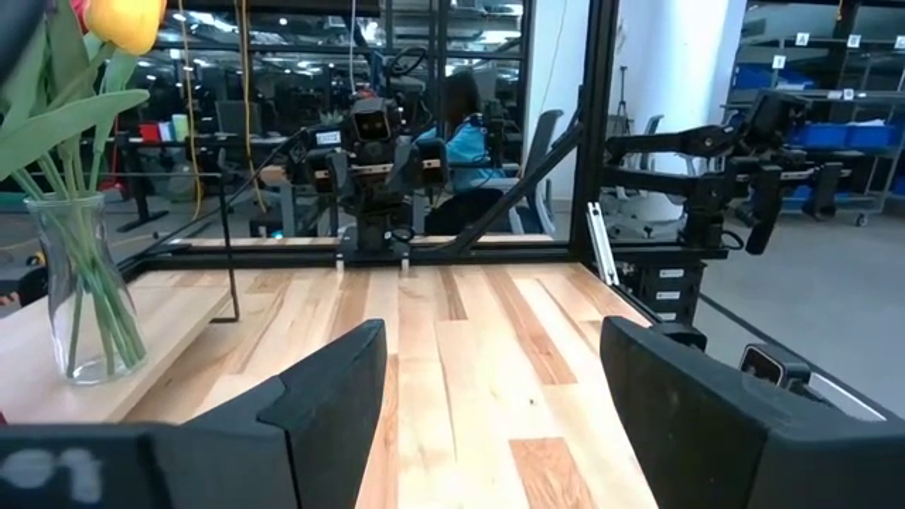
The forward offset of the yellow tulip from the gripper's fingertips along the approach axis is 20.5 cm.
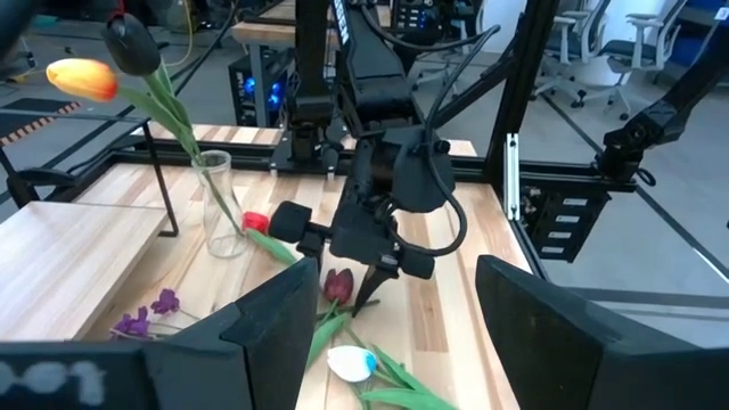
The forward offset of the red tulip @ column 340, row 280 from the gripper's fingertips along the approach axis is 29.7 cm.
